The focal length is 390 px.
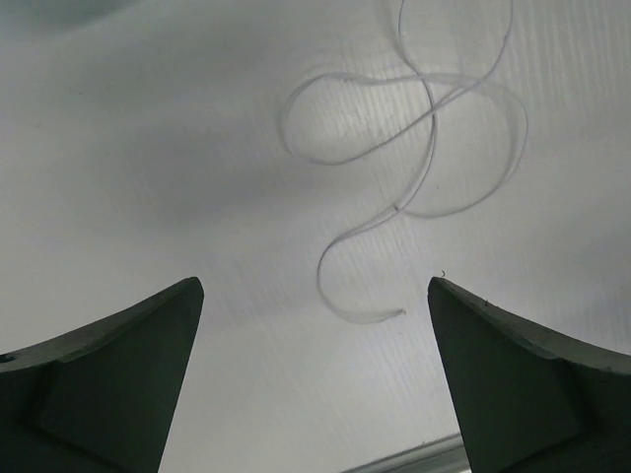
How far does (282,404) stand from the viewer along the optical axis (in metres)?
0.277

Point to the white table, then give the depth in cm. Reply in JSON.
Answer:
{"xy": [148, 147], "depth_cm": 21.4}

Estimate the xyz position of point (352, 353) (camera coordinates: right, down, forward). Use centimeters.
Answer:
(2.4, 7.6, 26.7)

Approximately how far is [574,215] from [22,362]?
0.282 m

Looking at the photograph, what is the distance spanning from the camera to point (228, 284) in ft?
0.800

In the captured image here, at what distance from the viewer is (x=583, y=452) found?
67 mm

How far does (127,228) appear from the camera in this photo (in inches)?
8.97

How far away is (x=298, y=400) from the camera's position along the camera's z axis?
10.89 inches

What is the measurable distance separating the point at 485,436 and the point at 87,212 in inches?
8.93

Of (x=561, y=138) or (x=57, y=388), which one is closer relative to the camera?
(x=57, y=388)

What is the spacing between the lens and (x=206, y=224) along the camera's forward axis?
23.0 cm

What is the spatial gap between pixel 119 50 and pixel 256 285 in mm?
149

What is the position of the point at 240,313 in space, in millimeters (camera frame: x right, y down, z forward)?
(-51, 46, 251)

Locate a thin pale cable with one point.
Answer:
(396, 209)

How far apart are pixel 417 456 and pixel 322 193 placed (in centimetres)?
22.6

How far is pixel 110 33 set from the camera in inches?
7.68

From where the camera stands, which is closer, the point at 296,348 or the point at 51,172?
the point at 51,172

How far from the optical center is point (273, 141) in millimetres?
218

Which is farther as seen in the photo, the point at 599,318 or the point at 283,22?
the point at 599,318
